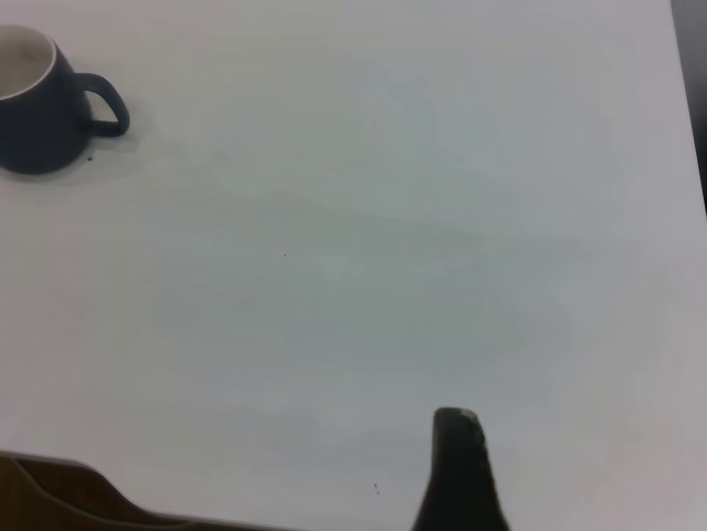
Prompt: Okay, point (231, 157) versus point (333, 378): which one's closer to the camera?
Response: point (333, 378)

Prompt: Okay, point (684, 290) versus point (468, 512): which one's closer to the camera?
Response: point (468, 512)

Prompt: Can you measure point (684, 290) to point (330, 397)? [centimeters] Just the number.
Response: 28.6

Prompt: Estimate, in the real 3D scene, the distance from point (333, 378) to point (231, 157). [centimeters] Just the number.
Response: 21.7

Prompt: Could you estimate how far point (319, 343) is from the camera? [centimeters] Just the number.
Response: 49.4

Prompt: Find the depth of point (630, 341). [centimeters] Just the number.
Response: 50.2

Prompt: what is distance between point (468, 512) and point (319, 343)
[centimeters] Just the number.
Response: 40.5

